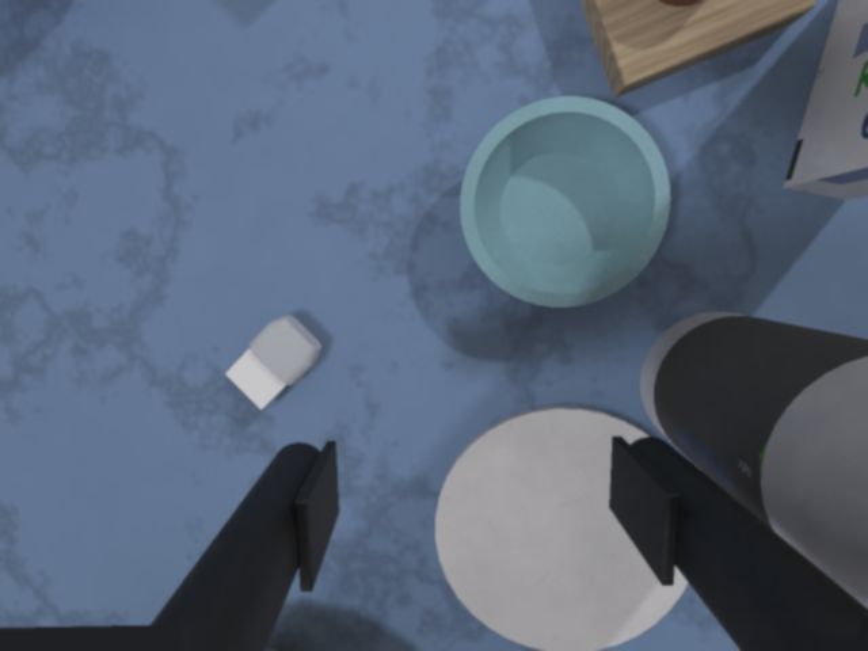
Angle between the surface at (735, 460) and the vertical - 0 deg
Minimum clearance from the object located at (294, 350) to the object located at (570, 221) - 7.0 centimeters
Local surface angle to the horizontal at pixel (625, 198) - 55 deg
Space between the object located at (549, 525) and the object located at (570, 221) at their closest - 4.3 centimeters
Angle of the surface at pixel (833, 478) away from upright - 26 deg
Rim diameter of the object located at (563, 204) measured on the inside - 5.9 centimeters
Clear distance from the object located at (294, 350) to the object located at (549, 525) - 6.8 centimeters
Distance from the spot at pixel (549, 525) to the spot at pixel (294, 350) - 12.0 centimeters
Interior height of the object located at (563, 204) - 1.6 centimeters
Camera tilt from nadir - 9 deg
